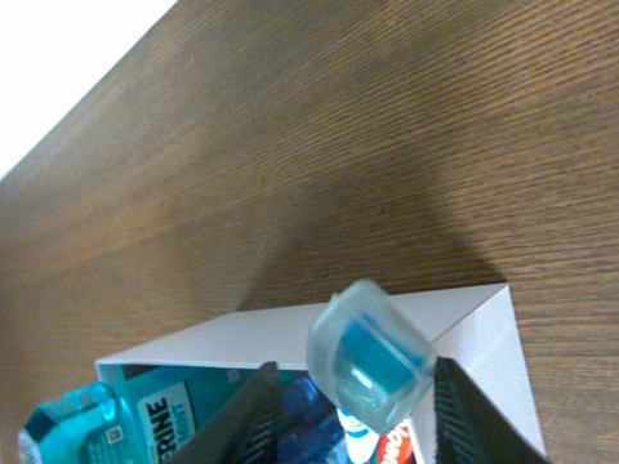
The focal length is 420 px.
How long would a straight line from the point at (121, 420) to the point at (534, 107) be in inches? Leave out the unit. 8.5
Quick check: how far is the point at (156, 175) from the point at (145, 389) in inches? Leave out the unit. 7.5
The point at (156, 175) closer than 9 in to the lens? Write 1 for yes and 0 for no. 0
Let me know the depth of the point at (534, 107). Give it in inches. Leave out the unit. 6.1
